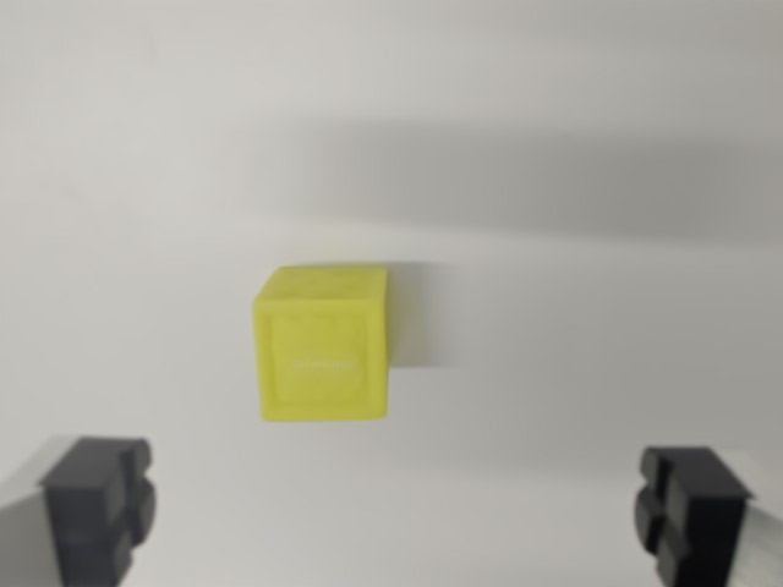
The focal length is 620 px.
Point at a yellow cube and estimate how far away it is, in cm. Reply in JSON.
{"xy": [323, 345], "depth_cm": 25.2}
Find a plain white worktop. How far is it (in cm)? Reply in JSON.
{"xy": [587, 306], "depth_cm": 30.2}
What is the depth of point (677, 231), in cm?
29.2
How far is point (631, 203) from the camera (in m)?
0.29
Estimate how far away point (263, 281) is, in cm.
30.2
